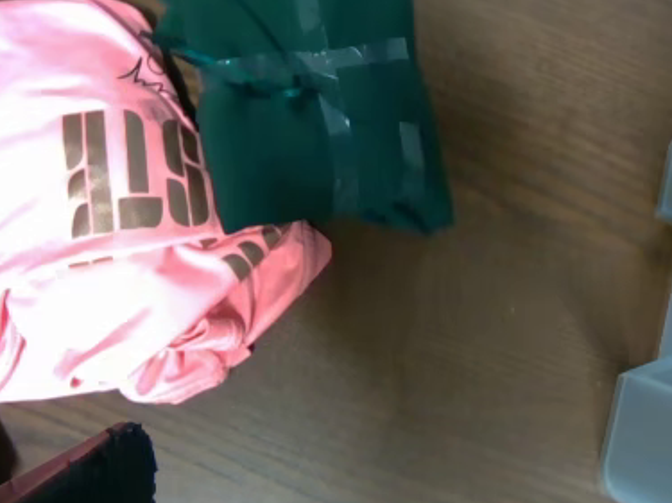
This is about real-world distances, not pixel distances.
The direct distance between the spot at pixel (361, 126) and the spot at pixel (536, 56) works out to 5.8 inches.
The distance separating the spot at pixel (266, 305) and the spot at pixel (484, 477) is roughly 5.8 inches.
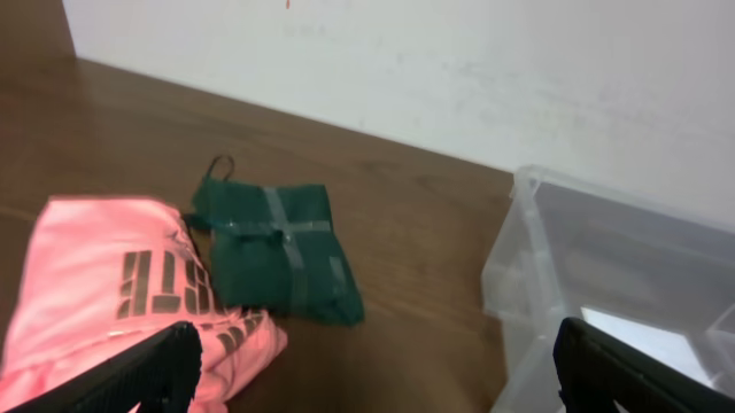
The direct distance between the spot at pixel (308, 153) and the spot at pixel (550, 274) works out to 15.0 inches.
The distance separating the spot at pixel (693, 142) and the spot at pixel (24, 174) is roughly 34.2 inches.
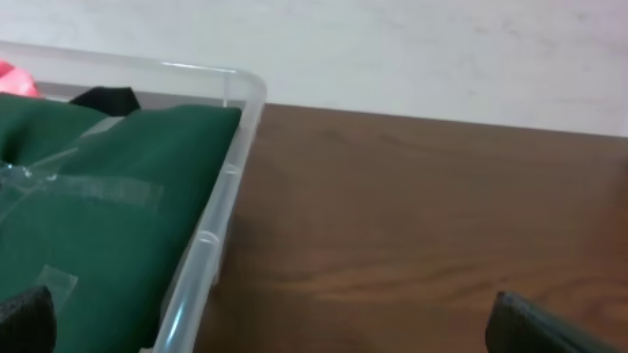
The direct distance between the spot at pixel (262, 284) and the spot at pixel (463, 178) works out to 11.3 inches.
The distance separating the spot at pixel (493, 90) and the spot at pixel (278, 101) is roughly 11.7 inches.
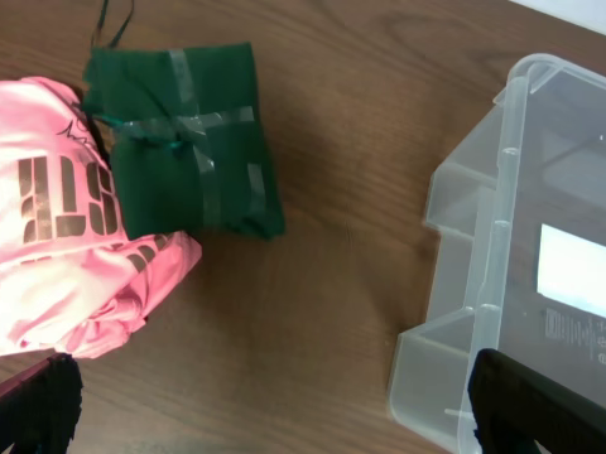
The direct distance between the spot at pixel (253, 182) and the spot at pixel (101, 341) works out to 6.1 inches.
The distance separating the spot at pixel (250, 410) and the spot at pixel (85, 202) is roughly 7.6 inches.
